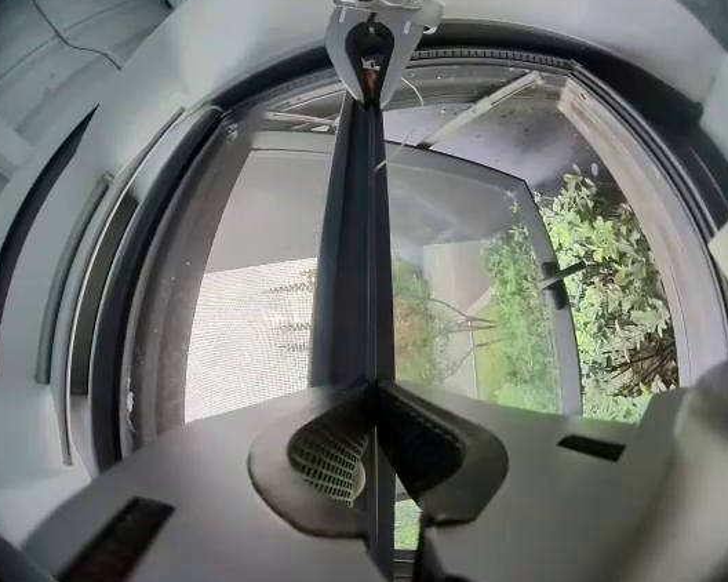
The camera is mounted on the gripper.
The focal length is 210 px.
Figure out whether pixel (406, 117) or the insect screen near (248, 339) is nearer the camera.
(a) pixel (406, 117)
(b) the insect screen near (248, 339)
b
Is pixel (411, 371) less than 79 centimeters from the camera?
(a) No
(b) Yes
b
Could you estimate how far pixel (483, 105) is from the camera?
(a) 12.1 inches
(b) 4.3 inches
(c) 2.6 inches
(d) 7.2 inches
a
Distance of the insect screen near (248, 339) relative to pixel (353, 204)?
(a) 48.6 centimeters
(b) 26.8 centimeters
b
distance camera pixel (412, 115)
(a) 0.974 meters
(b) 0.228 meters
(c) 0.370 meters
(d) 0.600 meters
c
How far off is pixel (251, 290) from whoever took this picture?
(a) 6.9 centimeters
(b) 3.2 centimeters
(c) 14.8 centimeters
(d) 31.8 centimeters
d
